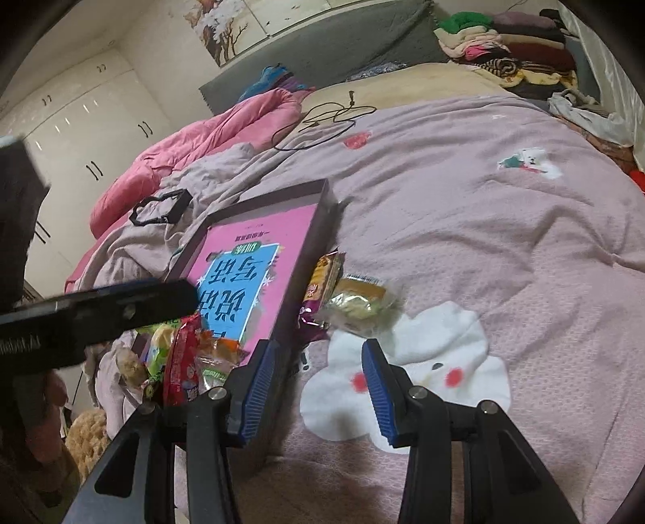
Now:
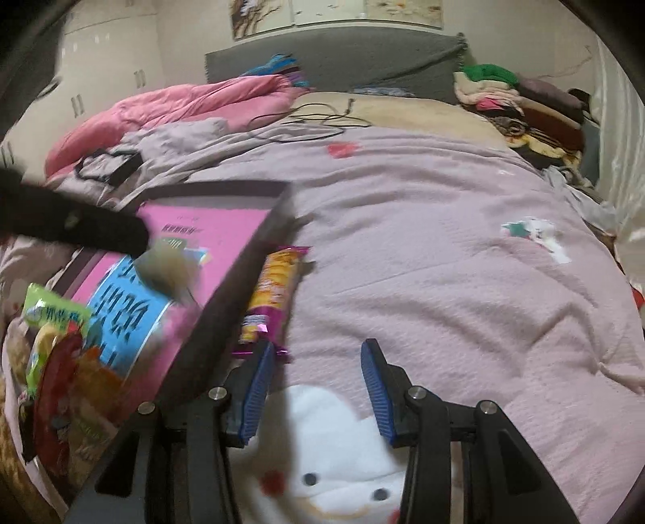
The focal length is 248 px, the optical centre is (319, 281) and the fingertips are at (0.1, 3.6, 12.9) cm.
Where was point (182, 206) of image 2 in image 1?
[244, 220]
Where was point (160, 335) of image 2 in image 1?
[260, 308]
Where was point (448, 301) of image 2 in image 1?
[452, 226]
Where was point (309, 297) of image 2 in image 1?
[360, 252]
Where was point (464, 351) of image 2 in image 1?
[472, 256]
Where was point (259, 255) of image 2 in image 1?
[320, 236]
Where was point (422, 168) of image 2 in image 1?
[422, 137]
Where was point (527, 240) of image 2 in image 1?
[519, 168]
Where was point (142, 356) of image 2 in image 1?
[249, 325]
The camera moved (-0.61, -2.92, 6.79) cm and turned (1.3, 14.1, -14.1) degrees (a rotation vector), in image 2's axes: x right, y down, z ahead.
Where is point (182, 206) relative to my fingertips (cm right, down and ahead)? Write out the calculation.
Match in image 1: (244, 220)
Lens distortion: too large to triangulate
Estimated depth: about 25.1 cm
Right of the camera: about -16.2 cm
Down from the camera: about -9.0 cm
Offset = (right, down, depth) - fingertips = (-16.2, -9.0, 25.1) - (0.1, 3.6, 12.9) = (-16.3, -12.6, 12.2) cm
Between the fingers? no
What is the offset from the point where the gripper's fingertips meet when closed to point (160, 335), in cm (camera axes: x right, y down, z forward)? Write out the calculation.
Match in image 1: (260, 308)
Lens distortion: too large to triangulate
Estimated depth: about 14.2 cm
Right of the camera: about -10.9 cm
Down from the camera: about 3.7 cm
Offset = (right, down, depth) - fingertips = (-10.9, 3.7, 14.2) - (0.1, 3.6, 12.9) = (-11.0, 0.1, 1.3) cm
Between the fingers? no
